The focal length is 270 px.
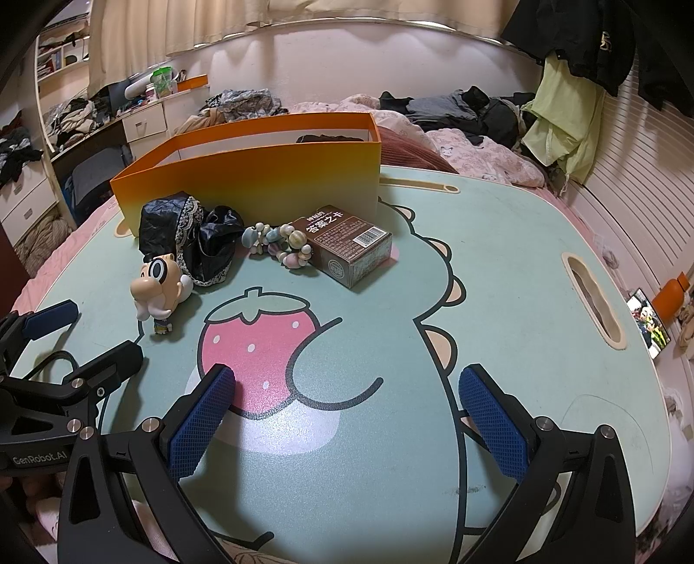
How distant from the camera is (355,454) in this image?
91 millimetres

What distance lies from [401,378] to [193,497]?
10.8cm

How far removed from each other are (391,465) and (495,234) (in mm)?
194

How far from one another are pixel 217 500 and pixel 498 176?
788 mm

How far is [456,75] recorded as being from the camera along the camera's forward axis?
35.31 inches

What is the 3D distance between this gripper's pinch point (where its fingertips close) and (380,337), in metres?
0.021

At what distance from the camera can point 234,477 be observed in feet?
0.266

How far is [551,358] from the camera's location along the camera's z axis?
0.115 m

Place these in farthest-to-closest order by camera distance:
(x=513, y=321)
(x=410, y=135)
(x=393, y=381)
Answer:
(x=410, y=135) → (x=513, y=321) → (x=393, y=381)

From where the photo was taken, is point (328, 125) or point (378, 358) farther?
point (328, 125)

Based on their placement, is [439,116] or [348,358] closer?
[348,358]

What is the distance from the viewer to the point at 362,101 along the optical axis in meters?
0.837

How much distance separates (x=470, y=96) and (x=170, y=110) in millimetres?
1432

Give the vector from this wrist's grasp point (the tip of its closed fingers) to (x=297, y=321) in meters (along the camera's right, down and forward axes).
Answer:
(-0.026, -0.020, 0.008)

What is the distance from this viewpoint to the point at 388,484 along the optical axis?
81 millimetres

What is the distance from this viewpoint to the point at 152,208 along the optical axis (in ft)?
0.465

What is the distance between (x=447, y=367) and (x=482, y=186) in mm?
246

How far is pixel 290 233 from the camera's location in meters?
0.150

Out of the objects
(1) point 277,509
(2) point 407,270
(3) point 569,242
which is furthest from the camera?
(3) point 569,242

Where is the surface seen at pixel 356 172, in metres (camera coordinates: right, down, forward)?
(0.007, -0.078, 0.164)

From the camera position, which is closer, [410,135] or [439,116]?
[410,135]

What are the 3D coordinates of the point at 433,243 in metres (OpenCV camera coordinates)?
(0.064, -0.034, 0.184)

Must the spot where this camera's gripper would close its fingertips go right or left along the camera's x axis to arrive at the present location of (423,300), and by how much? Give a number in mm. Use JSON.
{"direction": "right", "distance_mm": 43}

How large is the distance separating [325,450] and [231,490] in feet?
0.142

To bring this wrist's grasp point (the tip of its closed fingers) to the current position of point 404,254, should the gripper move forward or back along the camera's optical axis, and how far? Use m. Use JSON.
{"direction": "forward", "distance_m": 0.046}

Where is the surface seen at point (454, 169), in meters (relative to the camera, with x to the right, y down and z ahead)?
(0.154, -0.170, 0.326)

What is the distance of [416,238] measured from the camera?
18.8 centimetres
